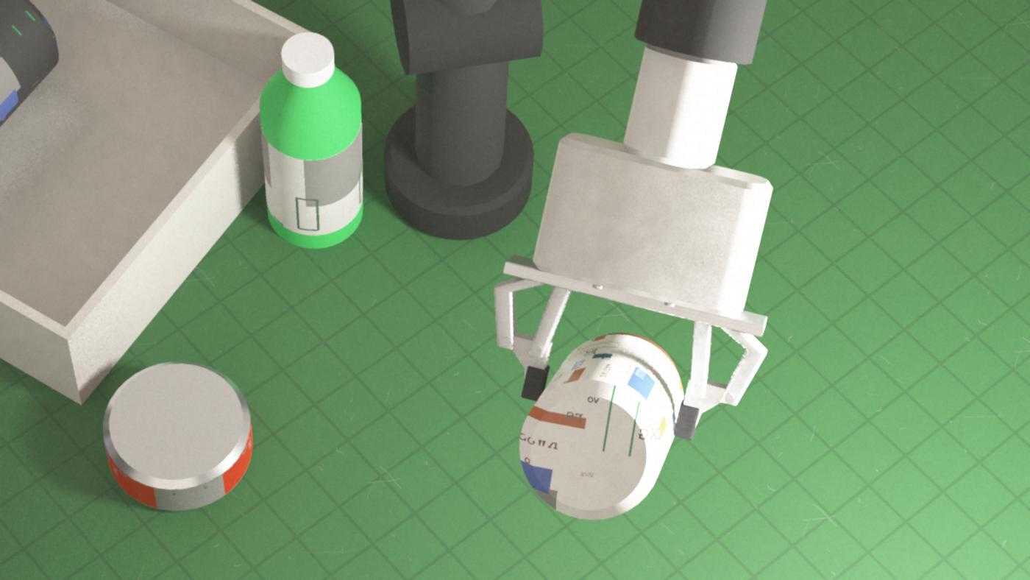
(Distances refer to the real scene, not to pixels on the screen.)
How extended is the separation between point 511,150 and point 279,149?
16.0 cm

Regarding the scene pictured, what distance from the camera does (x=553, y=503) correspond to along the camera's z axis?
3.681 ft

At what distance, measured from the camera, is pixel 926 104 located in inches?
64.42

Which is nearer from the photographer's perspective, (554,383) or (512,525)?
(554,383)

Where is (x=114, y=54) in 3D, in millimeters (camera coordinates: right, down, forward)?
(-260, -153, 1628)

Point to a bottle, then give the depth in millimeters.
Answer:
(312, 146), 1465 millimeters

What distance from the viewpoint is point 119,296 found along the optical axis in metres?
1.464

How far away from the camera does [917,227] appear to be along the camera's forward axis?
5.197ft

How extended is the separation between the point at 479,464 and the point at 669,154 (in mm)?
399

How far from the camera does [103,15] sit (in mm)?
1644

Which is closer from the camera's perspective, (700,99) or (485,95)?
(700,99)

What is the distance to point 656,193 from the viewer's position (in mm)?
1137

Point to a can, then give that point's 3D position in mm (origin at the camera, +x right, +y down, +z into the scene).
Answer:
[178,436], at (-194, 84, 1443)

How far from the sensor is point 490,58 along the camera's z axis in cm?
142.9

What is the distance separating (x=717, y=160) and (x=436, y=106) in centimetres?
21.7

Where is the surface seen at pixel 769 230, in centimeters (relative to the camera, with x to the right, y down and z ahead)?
(16.0, -3.8, 157.8)

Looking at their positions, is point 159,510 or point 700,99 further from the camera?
point 159,510

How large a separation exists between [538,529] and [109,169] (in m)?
0.365

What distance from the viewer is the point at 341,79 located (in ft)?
4.807
